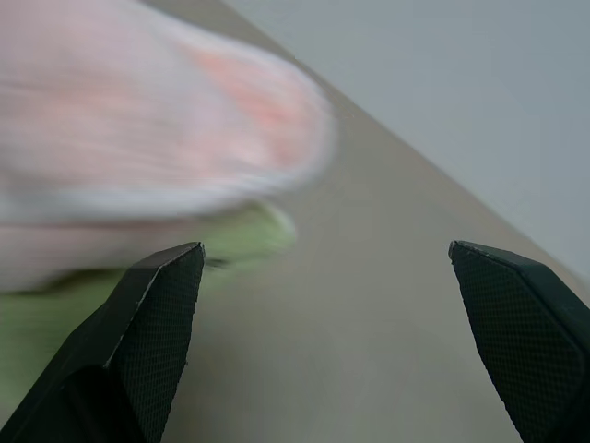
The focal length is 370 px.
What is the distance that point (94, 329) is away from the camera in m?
0.062

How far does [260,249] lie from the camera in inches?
8.81

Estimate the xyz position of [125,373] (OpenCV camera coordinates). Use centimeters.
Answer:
(-2.8, 2.5, 6.0)

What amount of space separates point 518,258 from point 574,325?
23 mm

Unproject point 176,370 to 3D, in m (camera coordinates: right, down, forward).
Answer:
(-0.026, 0.033, 0.081)

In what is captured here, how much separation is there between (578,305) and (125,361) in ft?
0.266

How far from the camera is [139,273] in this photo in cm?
7.4

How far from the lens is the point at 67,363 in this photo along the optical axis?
0.057 m

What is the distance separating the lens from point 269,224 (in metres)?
0.223

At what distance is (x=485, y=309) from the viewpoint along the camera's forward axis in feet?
0.283

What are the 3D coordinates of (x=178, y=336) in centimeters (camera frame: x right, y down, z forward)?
(-2.6, 2.6, 8.3)

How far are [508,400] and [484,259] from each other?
0.031 m

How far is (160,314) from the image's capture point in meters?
0.074

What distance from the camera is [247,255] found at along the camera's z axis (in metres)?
0.217

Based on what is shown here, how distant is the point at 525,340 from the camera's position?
71 mm
